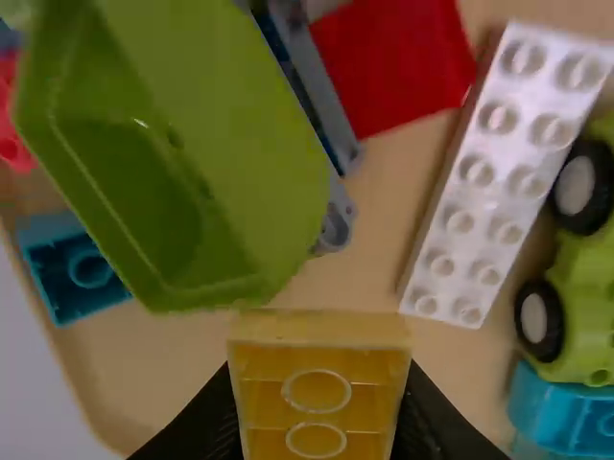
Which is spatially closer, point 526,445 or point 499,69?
point 499,69

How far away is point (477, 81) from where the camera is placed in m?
0.107

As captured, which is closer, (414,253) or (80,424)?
(414,253)

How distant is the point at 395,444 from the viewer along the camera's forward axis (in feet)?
0.254

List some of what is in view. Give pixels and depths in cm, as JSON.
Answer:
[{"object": "translucent yellow block", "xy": [321, 388], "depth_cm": 6.8}, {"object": "long white brick", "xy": [494, 172], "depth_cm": 11.1}]

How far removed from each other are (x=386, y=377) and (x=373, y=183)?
74mm

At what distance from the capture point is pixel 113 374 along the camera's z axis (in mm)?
178

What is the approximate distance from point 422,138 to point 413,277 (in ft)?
0.155

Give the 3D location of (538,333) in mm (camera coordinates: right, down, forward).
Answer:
(73, 33, 121)

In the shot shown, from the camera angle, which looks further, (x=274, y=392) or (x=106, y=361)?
(x=106, y=361)

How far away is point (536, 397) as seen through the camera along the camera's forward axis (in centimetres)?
13.8

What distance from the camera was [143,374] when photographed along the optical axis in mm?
177

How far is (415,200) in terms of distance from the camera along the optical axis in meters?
0.127

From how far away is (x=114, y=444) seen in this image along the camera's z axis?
199 mm

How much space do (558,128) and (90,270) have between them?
157mm

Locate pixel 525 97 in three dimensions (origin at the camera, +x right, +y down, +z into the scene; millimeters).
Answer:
(58, -38, 103)

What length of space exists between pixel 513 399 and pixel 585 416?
0.079ft

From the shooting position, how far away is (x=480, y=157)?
0.110 metres
